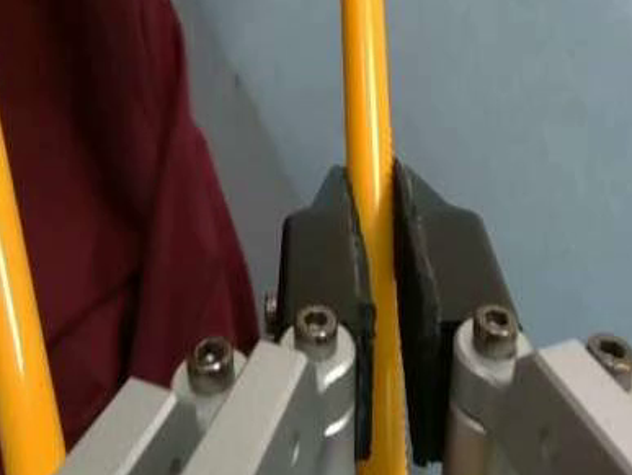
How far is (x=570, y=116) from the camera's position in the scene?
440mm

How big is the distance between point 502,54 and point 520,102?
0.035 meters

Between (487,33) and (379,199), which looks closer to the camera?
(379,199)

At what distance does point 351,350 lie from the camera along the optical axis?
88mm

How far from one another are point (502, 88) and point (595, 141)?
0.273ft

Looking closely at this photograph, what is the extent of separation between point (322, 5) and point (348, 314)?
47.9cm

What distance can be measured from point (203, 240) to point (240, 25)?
31.5cm

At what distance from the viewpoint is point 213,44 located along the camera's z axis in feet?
1.981

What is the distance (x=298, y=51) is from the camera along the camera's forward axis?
0.552 m

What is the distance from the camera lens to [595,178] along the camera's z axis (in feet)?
1.435

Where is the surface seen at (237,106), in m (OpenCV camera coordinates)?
(-0.087, -0.109, 0.586)

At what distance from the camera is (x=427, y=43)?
0.489 m

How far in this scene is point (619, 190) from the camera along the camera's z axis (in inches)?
16.93

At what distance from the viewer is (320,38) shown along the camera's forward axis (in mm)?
538

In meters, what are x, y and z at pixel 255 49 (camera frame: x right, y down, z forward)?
(-0.066, -0.155, 0.578)

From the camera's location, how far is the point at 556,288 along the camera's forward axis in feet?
1.520

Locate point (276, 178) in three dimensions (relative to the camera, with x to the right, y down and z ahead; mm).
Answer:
(-42, -49, 577)

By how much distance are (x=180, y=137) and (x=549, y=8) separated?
317mm

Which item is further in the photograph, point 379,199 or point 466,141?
point 466,141

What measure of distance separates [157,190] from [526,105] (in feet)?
1.051
